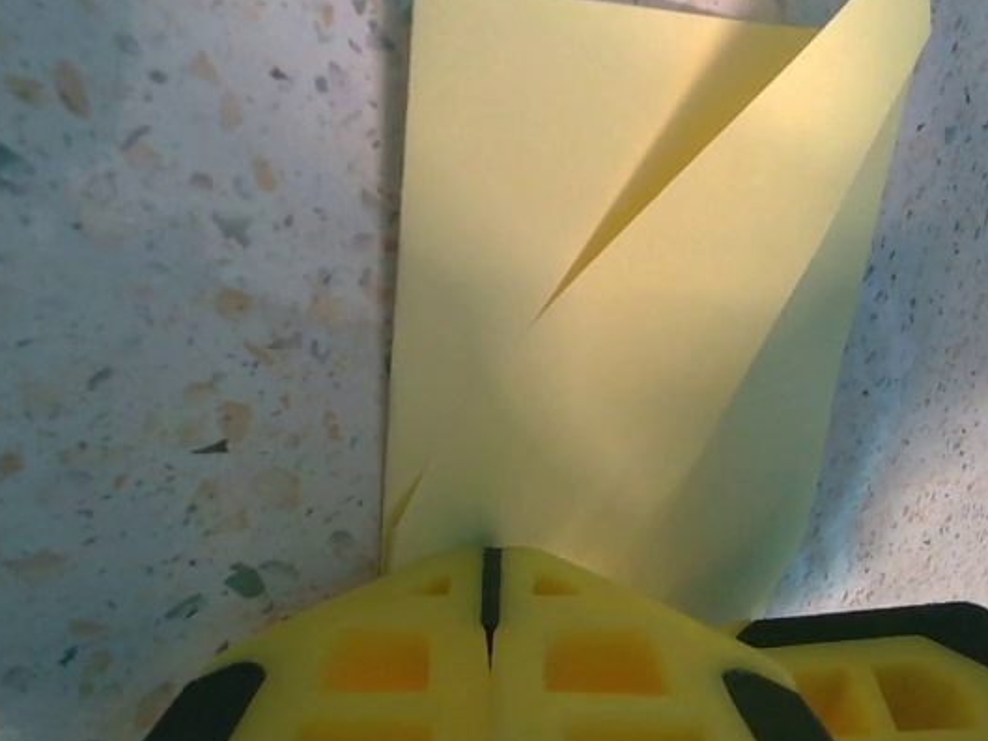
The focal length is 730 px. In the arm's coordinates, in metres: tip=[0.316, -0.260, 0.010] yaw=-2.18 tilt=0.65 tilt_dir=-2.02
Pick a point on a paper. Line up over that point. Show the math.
Paper: at (641, 187)
Spot straight below the gripper: (483, 577)
Error right in the picture ≈ 0.022 m
Error up in the picture ≈ 0.048 m
Picture right, in the arm's axes = (cos(yaw), sin(yaw)) = (cos(-2.18), sin(-2.18)) = (-0.572, -0.820)
Picture up, in the arm's axes = (-sin(yaw), cos(yaw)) = (0.820, -0.572)
Move = error right × picture right + error up × picture up = 0.022 × (-0.572, -0.820) + 0.048 × (0.820, -0.572) = (0.027, -0.045) m
Goal = tip + move = (0.316, -0.260) + (0.027, -0.045) = (0.343, -0.305) m
Length of the move = √(0.027² + (-0.045)²) = 0.052 m
Lined up before moving (within 0.02 m)? 0.052 ≥ 0.02, so no
